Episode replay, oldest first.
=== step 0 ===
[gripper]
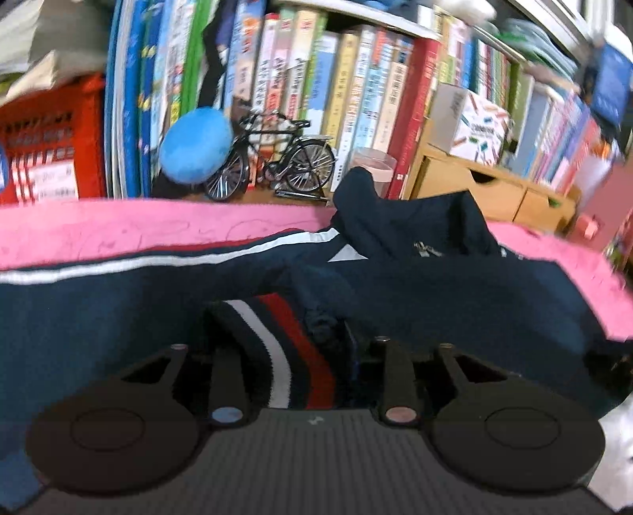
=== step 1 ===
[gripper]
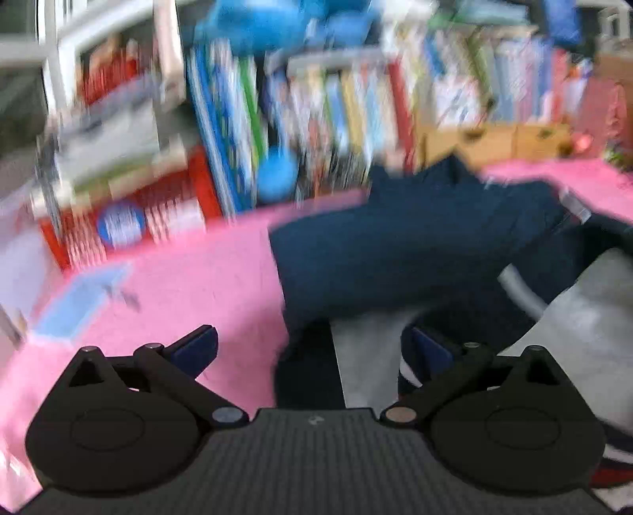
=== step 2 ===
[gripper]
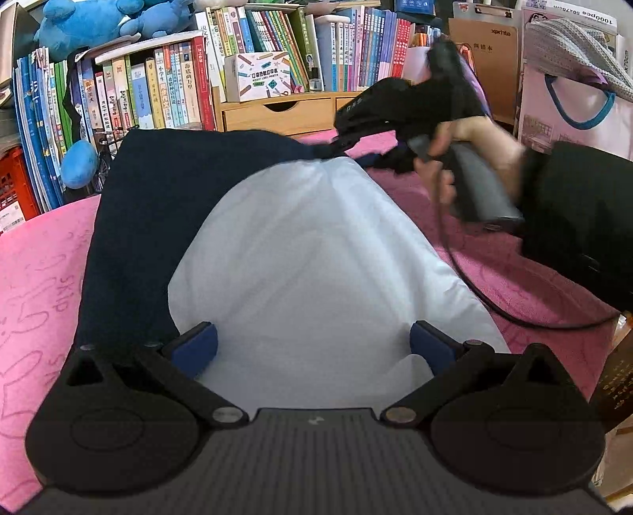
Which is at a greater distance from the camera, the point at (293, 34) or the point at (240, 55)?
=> The point at (293, 34)
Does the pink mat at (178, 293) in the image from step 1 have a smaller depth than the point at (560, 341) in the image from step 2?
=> Nope
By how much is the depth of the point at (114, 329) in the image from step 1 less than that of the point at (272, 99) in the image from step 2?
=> 212 mm
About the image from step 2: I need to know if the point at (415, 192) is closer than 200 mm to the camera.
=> Nope
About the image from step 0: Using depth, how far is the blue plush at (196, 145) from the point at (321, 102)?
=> 164 mm
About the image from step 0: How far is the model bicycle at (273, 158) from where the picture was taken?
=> 317 mm
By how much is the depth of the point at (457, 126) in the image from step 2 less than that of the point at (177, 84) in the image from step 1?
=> 147 mm
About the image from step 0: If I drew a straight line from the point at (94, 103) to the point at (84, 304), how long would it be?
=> 184 mm
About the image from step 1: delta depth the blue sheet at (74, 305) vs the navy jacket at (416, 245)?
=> 77 mm
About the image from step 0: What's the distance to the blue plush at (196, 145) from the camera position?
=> 229 mm
